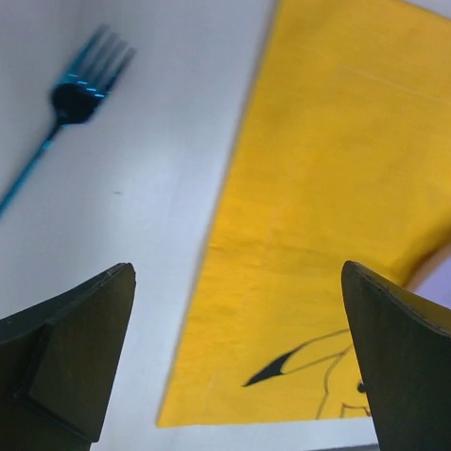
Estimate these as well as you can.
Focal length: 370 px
As pictured, is the blue fork near (20, 182) to the left or the right of the gripper fingers? -> Left
which way must the yellow cloth near (354, 185) travel sideways to end up centred in the photo? -> Left
